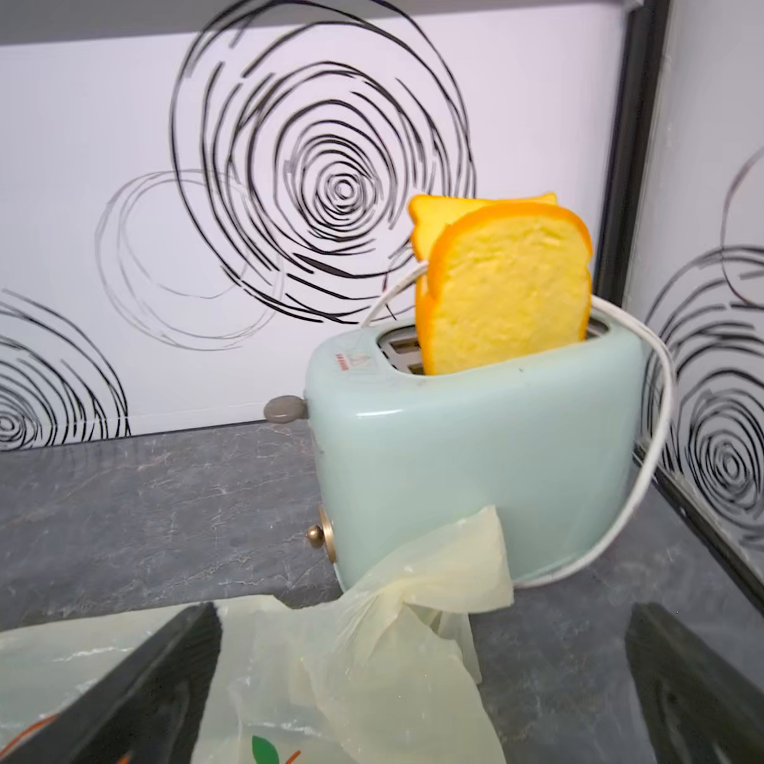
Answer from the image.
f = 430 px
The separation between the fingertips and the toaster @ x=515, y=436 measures 16.0 centimetres.
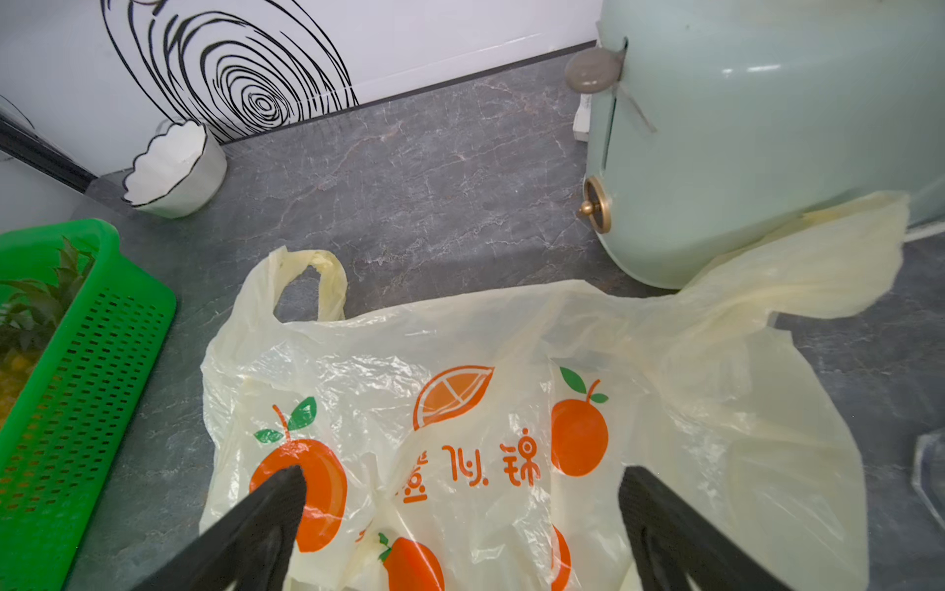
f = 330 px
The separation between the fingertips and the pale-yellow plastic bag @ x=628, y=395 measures 17.1 centimetres.
